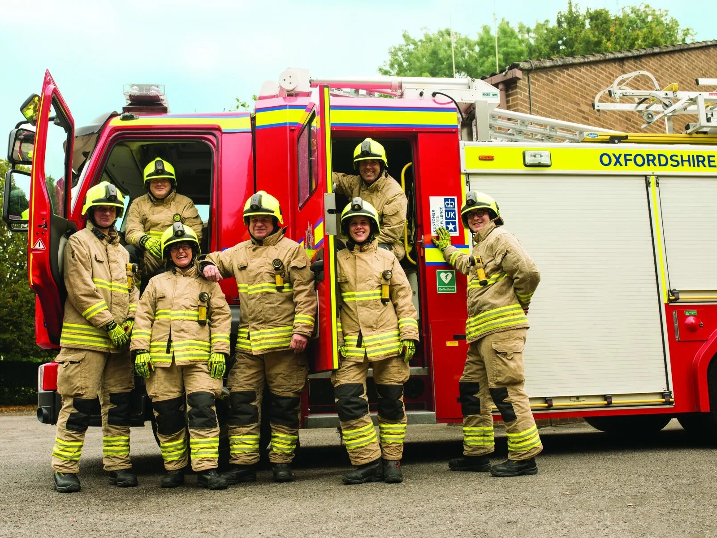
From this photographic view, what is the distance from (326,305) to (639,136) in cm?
347

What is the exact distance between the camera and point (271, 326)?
5.08 meters

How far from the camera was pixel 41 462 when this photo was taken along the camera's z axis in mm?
6798

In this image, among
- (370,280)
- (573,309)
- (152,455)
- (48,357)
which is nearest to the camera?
(370,280)

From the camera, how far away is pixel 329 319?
475 centimetres

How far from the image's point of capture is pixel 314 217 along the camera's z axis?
16.7ft

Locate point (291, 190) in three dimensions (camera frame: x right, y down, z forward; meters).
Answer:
(-0.52, -0.61, 5.75)

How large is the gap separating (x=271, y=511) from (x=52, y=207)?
2443mm

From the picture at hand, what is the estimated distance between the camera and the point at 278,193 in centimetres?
574

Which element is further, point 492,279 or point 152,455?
point 152,455

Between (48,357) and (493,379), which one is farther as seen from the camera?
(48,357)

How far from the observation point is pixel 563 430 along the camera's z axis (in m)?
9.35

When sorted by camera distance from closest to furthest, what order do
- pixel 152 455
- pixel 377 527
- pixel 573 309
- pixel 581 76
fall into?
pixel 377 527, pixel 573 309, pixel 152 455, pixel 581 76

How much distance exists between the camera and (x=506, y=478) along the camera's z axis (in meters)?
4.99

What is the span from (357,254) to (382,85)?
6.15 ft

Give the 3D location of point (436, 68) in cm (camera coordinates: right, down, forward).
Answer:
(391, -1004, 3739)

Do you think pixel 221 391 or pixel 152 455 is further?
pixel 152 455

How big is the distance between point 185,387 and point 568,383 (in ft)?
9.81

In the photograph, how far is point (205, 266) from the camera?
16.6ft

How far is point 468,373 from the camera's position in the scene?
538 cm

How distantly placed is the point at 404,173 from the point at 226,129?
1.51 meters

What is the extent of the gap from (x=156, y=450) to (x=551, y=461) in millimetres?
4390

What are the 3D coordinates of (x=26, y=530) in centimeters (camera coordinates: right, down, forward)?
(-170, 134, 379)
